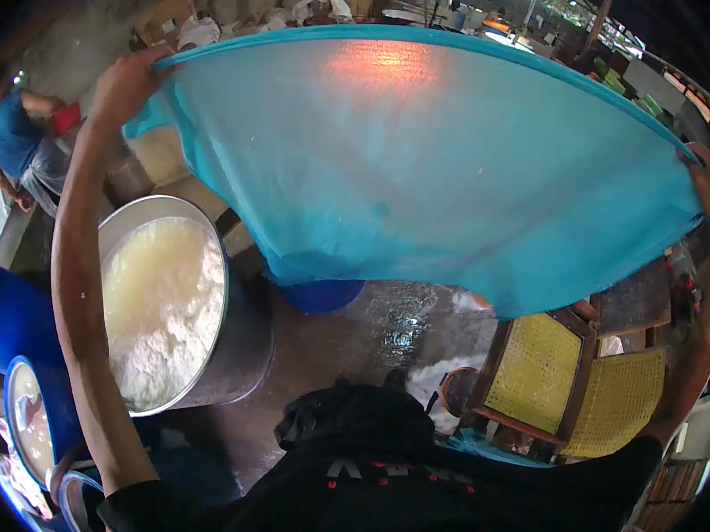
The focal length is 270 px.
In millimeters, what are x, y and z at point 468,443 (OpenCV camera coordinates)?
(336, 522, 620)

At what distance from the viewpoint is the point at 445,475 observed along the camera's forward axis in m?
0.22

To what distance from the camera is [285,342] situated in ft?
4.70

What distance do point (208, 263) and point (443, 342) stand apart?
133.5 centimetres

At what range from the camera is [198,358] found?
0.72m

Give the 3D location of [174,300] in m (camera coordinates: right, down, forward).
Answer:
(-0.632, 0.120, 0.793)

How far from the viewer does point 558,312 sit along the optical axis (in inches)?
35.69

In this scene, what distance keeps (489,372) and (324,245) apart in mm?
649

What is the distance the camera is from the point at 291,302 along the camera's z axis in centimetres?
151.1

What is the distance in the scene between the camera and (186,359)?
713 millimetres

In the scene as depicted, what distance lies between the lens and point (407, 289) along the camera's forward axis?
5.475 ft

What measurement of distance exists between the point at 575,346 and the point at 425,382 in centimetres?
85.4

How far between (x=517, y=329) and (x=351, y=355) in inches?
34.70

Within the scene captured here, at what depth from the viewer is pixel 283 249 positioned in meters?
0.64

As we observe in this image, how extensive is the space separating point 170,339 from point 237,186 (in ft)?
2.04

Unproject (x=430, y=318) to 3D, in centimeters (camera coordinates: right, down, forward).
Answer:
(45.5, 31.6, 156.8)

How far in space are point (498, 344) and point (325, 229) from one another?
0.68m

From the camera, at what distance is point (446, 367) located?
4.785 ft
